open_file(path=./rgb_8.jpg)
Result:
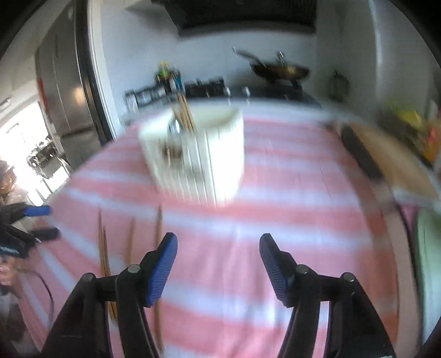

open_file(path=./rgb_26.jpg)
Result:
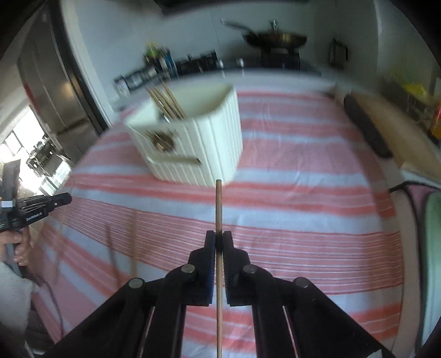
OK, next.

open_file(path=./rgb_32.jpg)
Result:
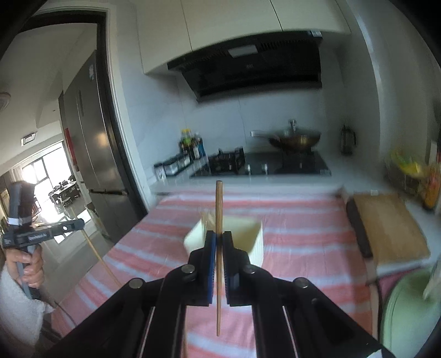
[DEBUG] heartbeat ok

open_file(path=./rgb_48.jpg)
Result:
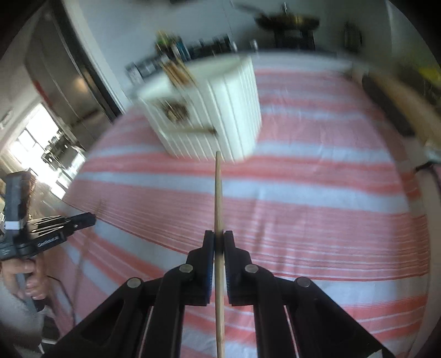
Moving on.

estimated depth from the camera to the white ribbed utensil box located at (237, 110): 18.7 cm.
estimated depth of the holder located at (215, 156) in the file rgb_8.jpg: 22.0 cm.
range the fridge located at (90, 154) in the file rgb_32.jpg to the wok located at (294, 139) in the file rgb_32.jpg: 141.6 cm.
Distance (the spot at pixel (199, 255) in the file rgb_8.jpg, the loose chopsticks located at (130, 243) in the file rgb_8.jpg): 11.5 cm.
